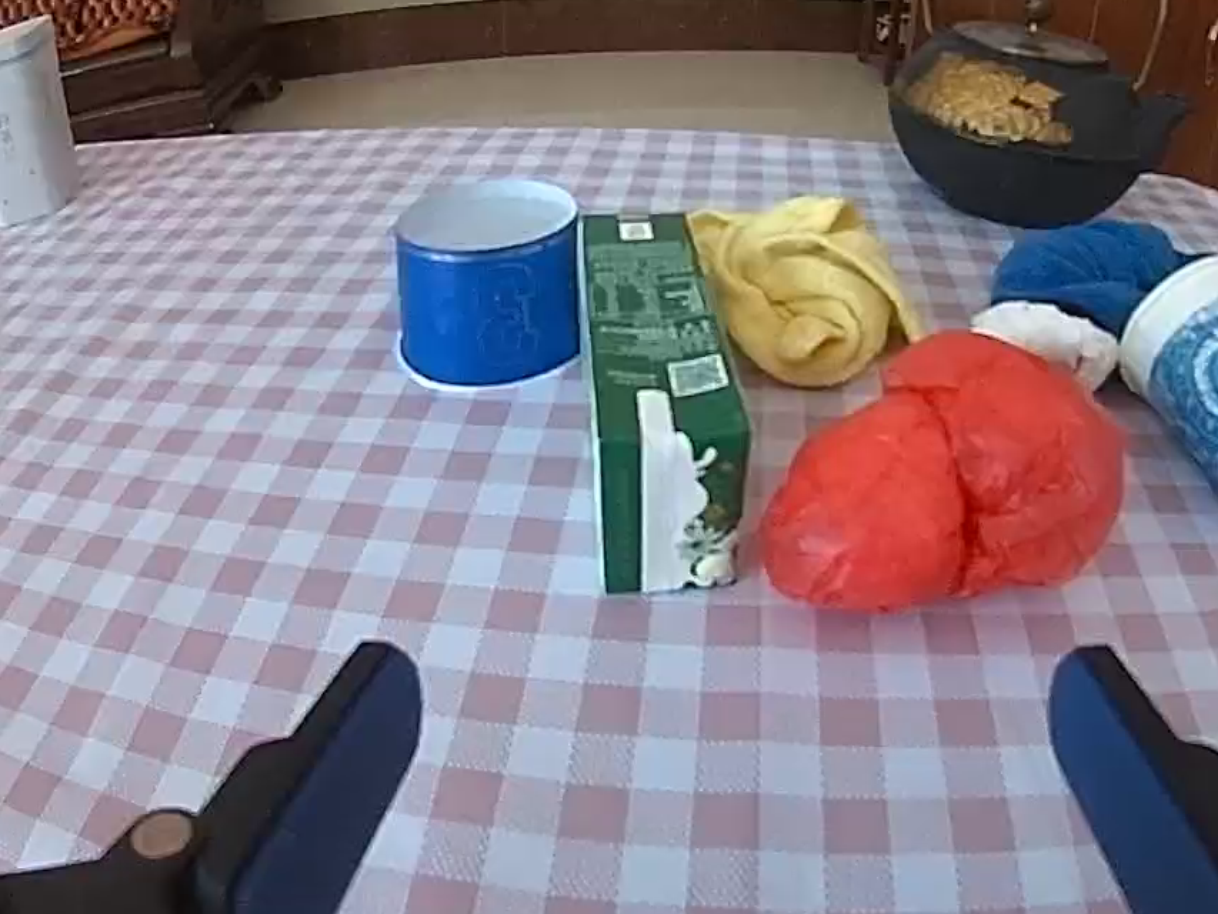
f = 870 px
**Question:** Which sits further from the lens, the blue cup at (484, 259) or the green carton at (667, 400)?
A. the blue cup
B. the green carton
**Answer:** A

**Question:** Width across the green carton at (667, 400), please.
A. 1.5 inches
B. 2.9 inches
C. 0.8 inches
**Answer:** A

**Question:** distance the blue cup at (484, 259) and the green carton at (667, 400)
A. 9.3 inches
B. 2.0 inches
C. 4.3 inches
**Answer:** C

